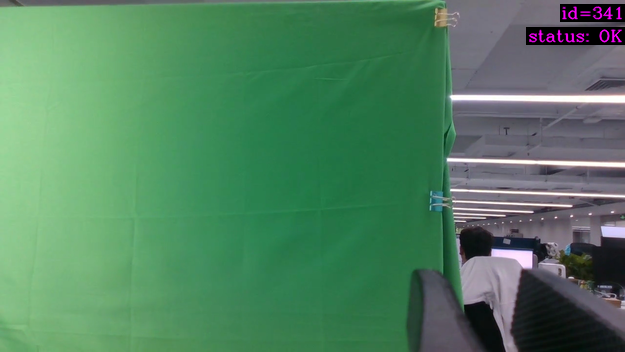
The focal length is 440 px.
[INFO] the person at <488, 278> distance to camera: 2.046m
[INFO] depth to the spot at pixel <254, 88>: 0.787m
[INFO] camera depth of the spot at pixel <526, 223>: 5.277m
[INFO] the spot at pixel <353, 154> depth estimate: 0.746m
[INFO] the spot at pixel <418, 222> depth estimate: 0.715m
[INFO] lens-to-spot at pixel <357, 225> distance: 0.726m
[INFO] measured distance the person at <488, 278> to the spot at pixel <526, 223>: 3.628m
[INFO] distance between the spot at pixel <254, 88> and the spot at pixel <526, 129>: 3.890m
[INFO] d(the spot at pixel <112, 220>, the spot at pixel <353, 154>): 0.431m
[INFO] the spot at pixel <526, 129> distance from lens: 4.099m
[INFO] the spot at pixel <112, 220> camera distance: 0.771m
